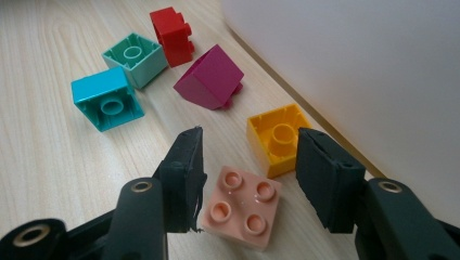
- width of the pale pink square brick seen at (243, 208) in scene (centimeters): 3.0
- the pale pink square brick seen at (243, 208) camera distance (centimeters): 10.9
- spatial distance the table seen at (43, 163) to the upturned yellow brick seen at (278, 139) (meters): 0.146
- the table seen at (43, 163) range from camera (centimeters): 14.7
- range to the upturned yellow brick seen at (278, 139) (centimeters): 13.8
